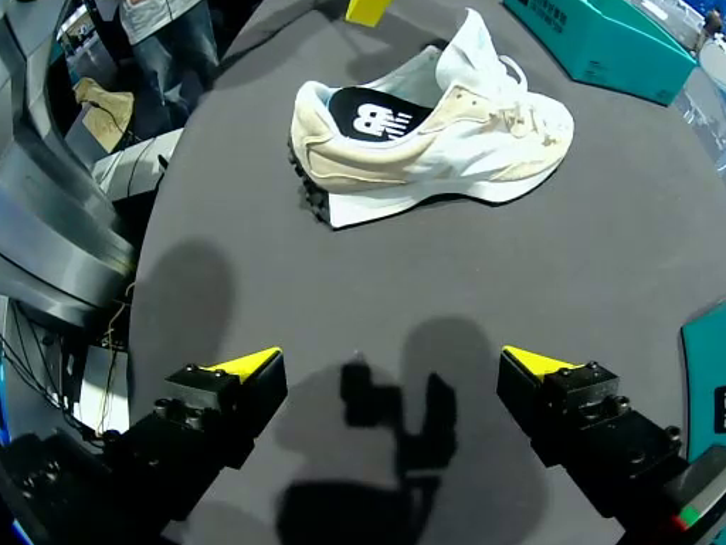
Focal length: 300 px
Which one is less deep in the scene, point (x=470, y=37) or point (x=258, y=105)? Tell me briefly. Of point (x=470, y=37) and point (x=258, y=105), the camera is closer to point (x=470, y=37).
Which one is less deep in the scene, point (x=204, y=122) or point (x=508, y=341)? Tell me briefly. Of point (x=204, y=122) and point (x=508, y=341), the camera is closer to point (x=508, y=341).
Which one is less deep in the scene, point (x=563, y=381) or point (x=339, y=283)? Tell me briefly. Of point (x=563, y=381) and point (x=339, y=283), the camera is closer to point (x=563, y=381).
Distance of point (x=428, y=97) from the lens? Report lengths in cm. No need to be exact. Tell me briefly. Relative to the camera, point (x=428, y=97) sits at a depth of 23 cm.
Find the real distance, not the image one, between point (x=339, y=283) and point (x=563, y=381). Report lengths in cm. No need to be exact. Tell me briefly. Point (x=339, y=283) and point (x=563, y=381) are 20 cm apart.
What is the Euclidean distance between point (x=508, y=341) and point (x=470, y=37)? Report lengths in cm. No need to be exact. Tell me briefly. From point (x=508, y=341) to point (x=470, y=37) it is 23 cm.
